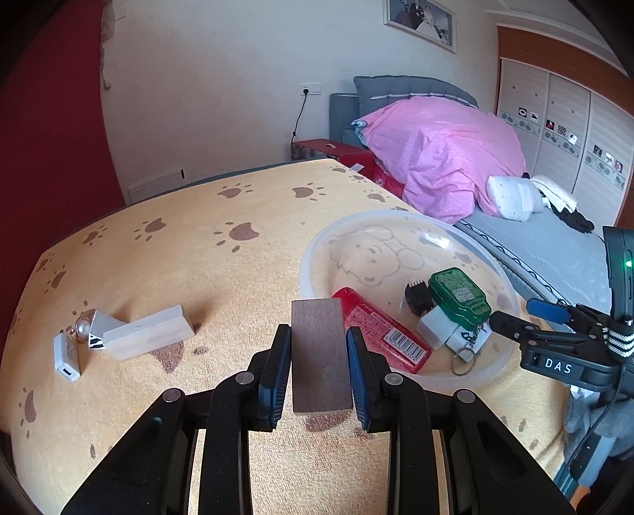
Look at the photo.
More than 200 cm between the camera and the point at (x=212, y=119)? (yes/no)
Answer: No
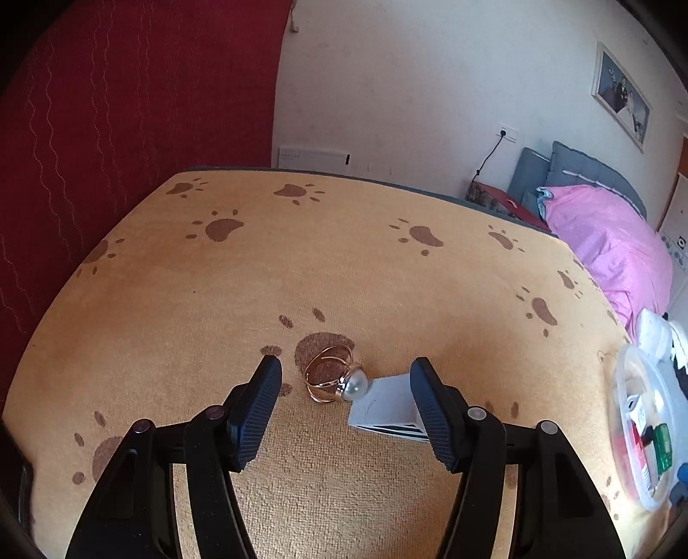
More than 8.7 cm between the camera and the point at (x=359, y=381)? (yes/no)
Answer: Yes
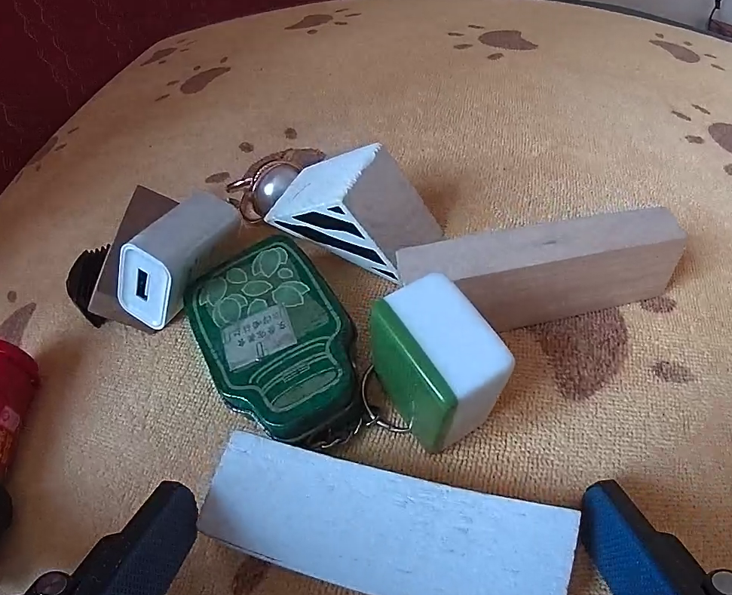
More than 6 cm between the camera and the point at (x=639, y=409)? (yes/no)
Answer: Yes
